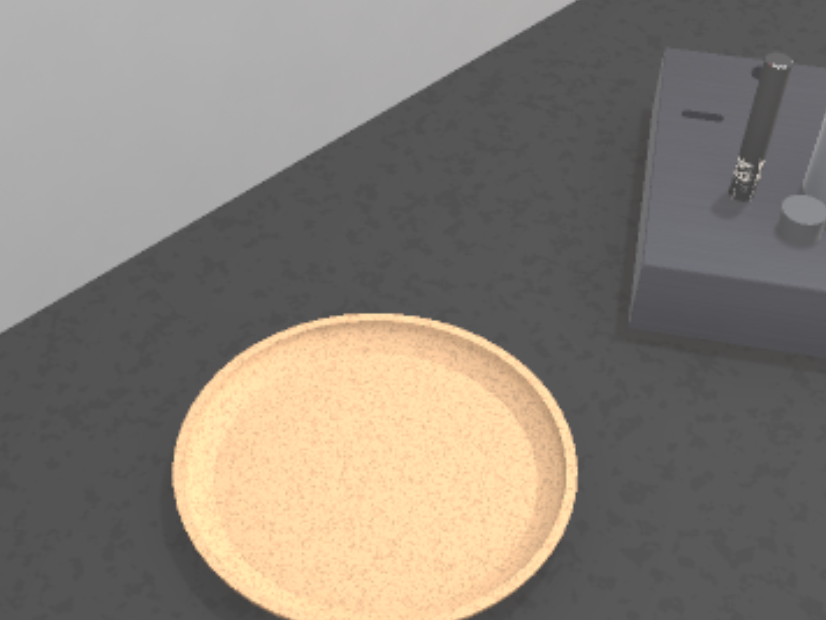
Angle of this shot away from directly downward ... 45°
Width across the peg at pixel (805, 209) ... 17 millimeters
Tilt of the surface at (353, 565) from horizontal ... 0°
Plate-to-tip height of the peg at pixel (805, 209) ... 10 millimeters
